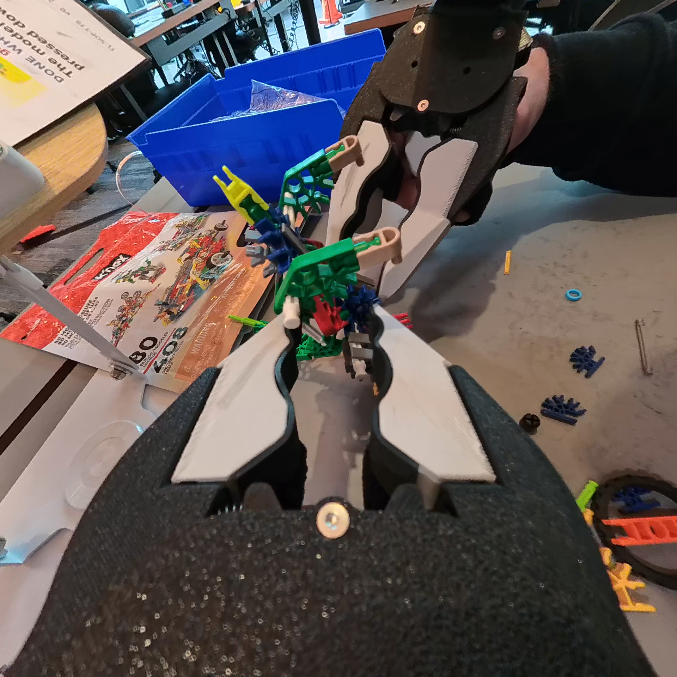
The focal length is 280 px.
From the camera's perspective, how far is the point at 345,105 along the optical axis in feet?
1.41

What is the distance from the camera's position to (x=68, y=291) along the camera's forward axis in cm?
36.9

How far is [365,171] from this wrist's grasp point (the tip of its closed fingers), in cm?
9.2

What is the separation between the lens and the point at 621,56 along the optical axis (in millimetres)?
182

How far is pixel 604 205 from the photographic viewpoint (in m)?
0.25

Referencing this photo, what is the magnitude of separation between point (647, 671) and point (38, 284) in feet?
0.78

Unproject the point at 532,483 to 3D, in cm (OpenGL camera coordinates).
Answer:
(4.1, -3.1, -6.1)

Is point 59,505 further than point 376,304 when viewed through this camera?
Yes

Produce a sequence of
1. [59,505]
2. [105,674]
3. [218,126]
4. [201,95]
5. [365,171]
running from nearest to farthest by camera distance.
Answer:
[105,674]
[365,171]
[59,505]
[218,126]
[201,95]

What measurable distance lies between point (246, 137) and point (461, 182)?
0.879ft

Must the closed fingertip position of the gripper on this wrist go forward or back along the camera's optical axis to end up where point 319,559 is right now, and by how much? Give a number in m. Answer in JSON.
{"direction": "back", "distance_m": 0.105}

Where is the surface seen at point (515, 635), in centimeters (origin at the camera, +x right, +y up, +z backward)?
(2.4, -4.1, -3.9)

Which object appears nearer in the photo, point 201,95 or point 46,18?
point 46,18

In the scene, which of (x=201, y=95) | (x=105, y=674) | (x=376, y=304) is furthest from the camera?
(x=201, y=95)

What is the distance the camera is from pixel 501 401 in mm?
183

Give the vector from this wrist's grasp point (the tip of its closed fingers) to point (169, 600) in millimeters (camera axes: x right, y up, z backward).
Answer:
(-25, -54, 110)

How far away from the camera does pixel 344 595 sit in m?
0.04

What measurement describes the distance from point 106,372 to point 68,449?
70 mm

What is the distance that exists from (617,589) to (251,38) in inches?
142.81

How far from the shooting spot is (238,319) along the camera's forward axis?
24.9cm

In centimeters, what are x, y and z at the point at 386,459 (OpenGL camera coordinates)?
(1.2, -3.0, -7.1)

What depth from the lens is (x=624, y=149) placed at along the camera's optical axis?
0.21 metres

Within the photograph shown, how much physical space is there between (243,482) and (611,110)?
310mm

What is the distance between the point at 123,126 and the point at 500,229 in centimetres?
285.3

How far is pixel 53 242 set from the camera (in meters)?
2.31

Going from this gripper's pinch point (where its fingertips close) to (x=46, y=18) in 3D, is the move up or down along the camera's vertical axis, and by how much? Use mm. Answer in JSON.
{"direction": "up", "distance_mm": 149}

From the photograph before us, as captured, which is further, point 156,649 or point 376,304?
point 376,304
